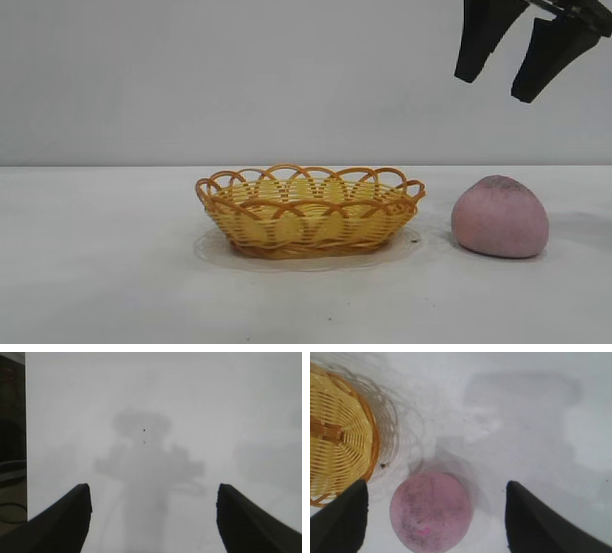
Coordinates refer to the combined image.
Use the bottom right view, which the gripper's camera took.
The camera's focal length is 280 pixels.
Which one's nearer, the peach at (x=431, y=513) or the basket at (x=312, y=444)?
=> the peach
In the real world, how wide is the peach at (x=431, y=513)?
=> 2.5 inches
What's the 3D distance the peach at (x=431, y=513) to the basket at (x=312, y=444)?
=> 5.4 inches
